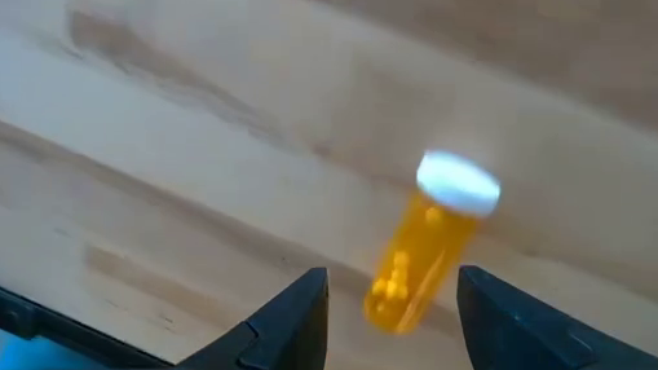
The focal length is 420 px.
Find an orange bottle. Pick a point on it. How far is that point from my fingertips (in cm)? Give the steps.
Where the fingertips would meet: pixel (400, 283), depth ≈ 10.9 cm
Orange bottle: pixel (456, 195), depth ≈ 14.6 cm
Ahead = object depth - fingertip depth = 14.6 - 10.9 = 3.7 cm
Right of the fingertips ≈ 2.3 cm
Down from the fingertips ≈ -2.4 cm
Straight-line distance = sqrt(ahead^2 + right^2 + down^2) = sqrt(3.7^2 + 2.3^2 + (-2.4)^2) = 5.0 cm
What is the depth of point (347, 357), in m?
0.19
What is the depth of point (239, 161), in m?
0.17
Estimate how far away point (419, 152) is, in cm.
14.9
